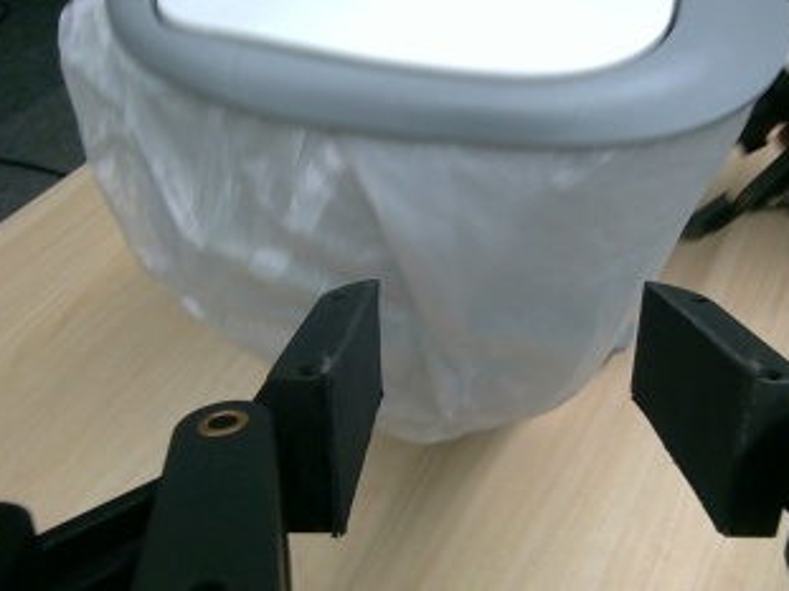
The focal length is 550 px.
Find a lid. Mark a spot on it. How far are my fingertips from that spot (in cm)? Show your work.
Where the fingertips would meet: pixel (508, 323), depth ~ 11.4 cm
Lid: pixel (508, 64), depth ~ 13.8 cm
Ahead = object depth - fingertip depth = 13.8 - 11.4 = 2.4 cm
Right of the fingertips ~ 0.2 cm
Down from the fingertips ~ -6.3 cm
Straight-line distance = sqrt(ahead**2 + right**2 + down**2) = sqrt(2.4**2 + 0.2**2 + (-6.3)**2) = 6.7 cm
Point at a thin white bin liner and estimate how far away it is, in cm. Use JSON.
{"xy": [511, 242], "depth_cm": 15.5}
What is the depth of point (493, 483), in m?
0.328
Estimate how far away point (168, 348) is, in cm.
36.7
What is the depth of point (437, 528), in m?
0.313
